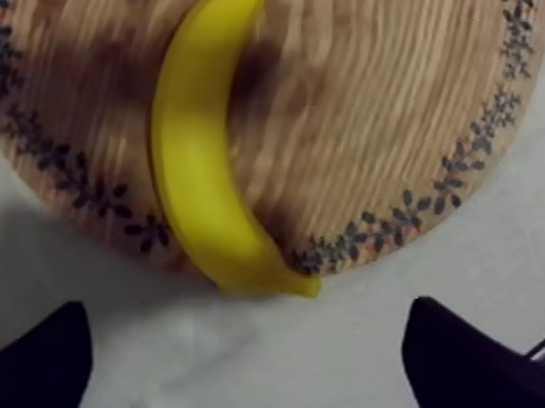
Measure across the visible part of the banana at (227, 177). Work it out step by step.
True span ≈ 13.5 cm
Edge pixels: (197, 5), (248, 291)
Span in pixels = √((248 - 197)² + (291 - 5)²) = 291 px
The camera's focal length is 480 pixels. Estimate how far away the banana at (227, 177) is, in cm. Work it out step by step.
Depth = focal length · true span / span in pixels = 480 · 13.5 / 291 = 22.3 cm
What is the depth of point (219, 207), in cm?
21.4
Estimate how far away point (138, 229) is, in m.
0.241
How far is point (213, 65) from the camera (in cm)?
20.6
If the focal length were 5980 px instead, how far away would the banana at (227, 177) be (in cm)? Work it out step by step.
Depth = focal length · true span / span in pixels = 5980 · 13.5 / 291 = 277.4 cm
